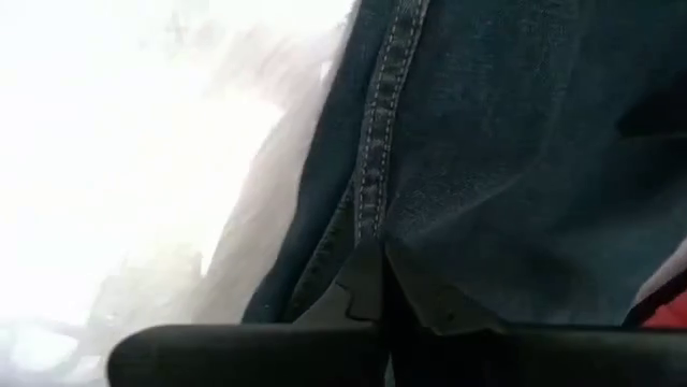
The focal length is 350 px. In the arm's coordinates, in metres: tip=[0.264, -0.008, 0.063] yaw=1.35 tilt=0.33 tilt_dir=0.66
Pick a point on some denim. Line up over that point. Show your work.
Denim: pixel (490, 159)
Going straight down, the gripper lands at: (341, 181)
Offset right in the image ≈ 0.068 m
Offset up in the image ≈ 0.004 m
Image right, in the arm's axes = (cos(yaw), sin(yaw)) = (cos(1.35), sin(1.35)) = (0.219, 0.976)
Image up, in the arm's axes = (-sin(yaw), cos(yaw)) = (-0.976, 0.219)
Move = offset right * image right + offset up * image up = 0.068 * (0.219, 0.976) + 0.004 * (-0.976, 0.219) = (0.011, 0.067) m
Goal = tip + move = (0.264, -0.008) + (0.011, 0.067) = (0.275, 0.059) m
Length of the move = sqrt(0.011^2 + 0.067^2) = 0.068 m
Already lined up (within 0.02 m)? 0.068 >= 0.02, so no
